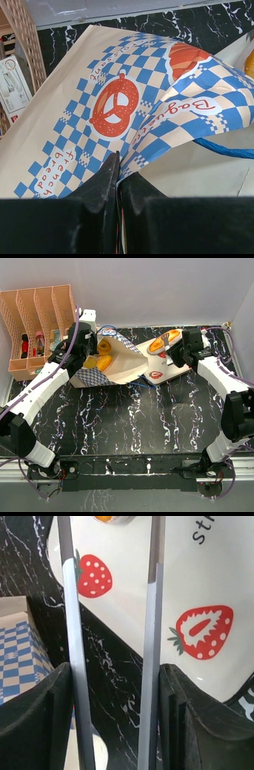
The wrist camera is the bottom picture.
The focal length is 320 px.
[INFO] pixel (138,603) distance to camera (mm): 315
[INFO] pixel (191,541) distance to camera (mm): 261
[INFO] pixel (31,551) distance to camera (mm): 408
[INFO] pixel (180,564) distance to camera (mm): 274
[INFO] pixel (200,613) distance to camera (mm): 274
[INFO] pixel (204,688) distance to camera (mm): 288
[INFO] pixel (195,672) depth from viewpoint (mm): 293
